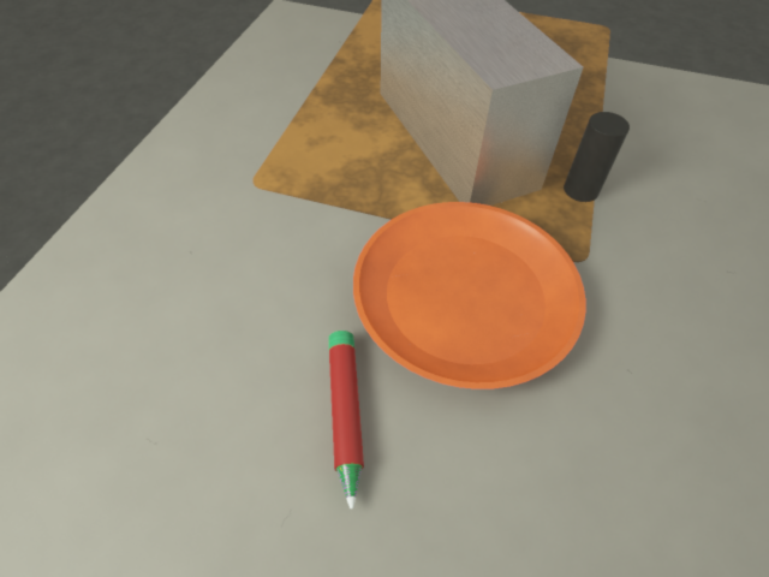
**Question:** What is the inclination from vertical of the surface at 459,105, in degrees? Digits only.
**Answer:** 0

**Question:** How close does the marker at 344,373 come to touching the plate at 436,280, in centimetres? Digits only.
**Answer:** 1.1

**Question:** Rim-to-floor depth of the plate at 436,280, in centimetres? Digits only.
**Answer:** 1.4

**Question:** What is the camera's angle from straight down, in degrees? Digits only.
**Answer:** 37

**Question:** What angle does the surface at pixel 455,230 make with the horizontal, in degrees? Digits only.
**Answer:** 27

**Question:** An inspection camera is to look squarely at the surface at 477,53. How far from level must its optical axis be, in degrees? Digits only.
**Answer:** 90

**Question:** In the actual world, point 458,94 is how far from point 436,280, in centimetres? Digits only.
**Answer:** 15.0

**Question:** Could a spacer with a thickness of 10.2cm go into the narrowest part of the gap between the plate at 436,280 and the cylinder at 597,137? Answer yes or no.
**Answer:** No.

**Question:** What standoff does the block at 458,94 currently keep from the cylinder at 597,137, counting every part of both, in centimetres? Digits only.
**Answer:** 2.1

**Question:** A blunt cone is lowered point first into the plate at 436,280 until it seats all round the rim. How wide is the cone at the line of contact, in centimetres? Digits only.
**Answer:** 16.6

